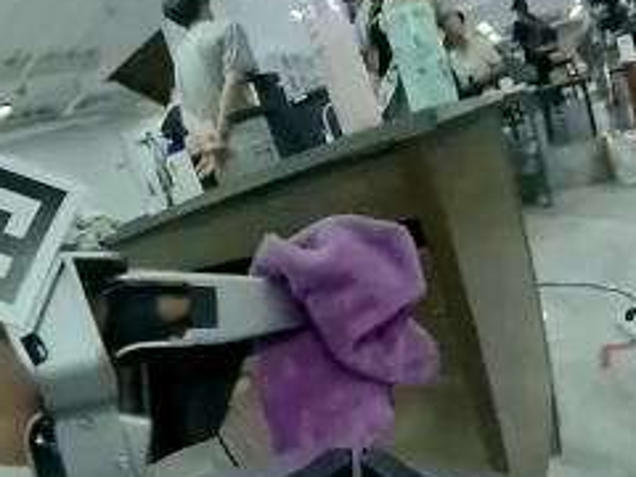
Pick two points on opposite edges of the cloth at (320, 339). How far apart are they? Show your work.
Physical size ≈ 8.6 cm
Edges: (258, 350), (417, 322)
Size in the image = sqrt((417 - 258)^2 + (350 - 322)^2) = 161 px
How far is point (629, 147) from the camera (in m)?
2.150
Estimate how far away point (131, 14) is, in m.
3.311
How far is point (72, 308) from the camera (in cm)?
12.9
